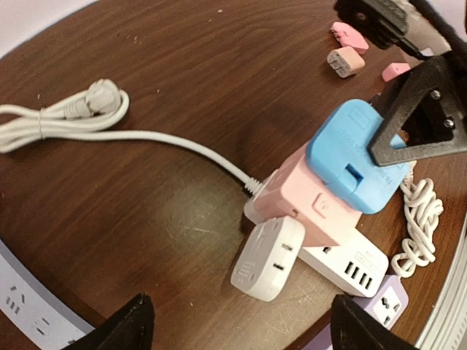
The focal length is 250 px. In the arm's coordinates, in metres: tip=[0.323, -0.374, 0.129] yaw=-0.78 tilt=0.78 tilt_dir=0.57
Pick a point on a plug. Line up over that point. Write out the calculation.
Plug: pixel (268, 257)
Going straight down, the gripper lands at: (214, 285)
Offset right in the picture: about 0.023 m
Offset up in the picture: about 0.024 m
Picture right, in the arm's axes = (cos(yaw), sin(yaw)) = (cos(-0.78), sin(-0.78)) = (0.711, -0.703)
Picture up, in the arm's axes = (-sin(yaw), cos(yaw)) = (0.703, 0.711)
Move = offset right * picture right + offset up * picture up = 0.023 * (0.711, -0.703) + 0.024 * (0.703, 0.711) = (0.033, 0.001) m
Goal = tip + move = (0.323, -0.374) + (0.033, 0.001) = (0.356, -0.373) m
Length of the move = sqrt(0.033^2 + 0.001^2) = 0.033 m
Lined up to begin with (within 0.02 m)? 0.033 >= 0.02, so no
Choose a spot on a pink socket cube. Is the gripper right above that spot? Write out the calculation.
Pink socket cube: pixel (390, 71)
Going straight down, the gripper lands at: (214, 285)
Offset right in the picture: about 0.277 m
Offset up in the picture: about 0.308 m
Picture right, in the arm's axes = (cos(yaw), sin(yaw)) = (cos(-0.78), sin(-0.78)) = (0.711, -0.703)
Picture up, in the arm's axes = (-sin(yaw), cos(yaw)) = (0.703, 0.711)
Move = offset right * picture right + offset up * picture up = 0.277 * (0.711, -0.703) + 0.308 * (0.703, 0.711) = (0.413, 0.024) m
Goal = tip + move = (0.323, -0.374) + (0.413, 0.024) = (0.736, -0.350) m
Length of the move = sqrt(0.413^2 + 0.024^2) = 0.414 m
Lined up (within 0.02 m)? 0.414 >= 0.02, so no
